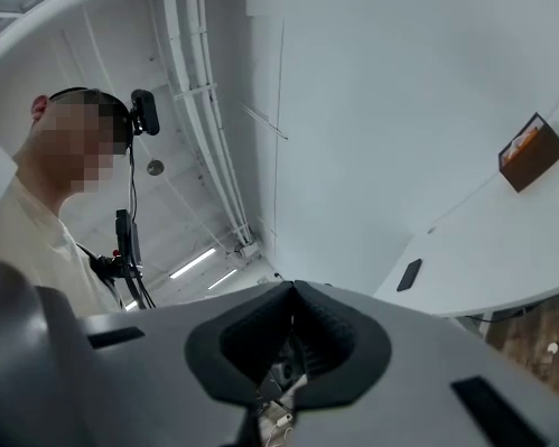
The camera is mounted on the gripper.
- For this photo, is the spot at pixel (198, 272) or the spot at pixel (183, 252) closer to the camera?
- The spot at pixel (183, 252).
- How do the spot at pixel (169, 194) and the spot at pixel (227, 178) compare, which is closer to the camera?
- The spot at pixel (227, 178).
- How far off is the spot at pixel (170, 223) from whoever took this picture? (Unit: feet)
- 12.4 feet.
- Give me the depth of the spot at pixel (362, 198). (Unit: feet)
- 4.0 feet.
